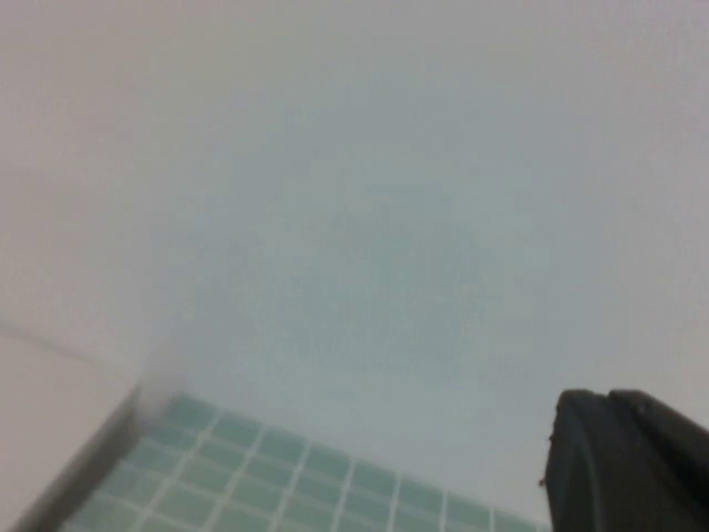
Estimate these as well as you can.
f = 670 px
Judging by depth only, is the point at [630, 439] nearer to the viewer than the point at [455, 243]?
yep

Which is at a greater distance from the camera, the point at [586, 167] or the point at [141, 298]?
the point at [141, 298]

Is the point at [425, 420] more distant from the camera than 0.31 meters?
yep

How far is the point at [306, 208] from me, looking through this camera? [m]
about 0.569 meters

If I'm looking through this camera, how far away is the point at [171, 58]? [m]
about 0.546 meters

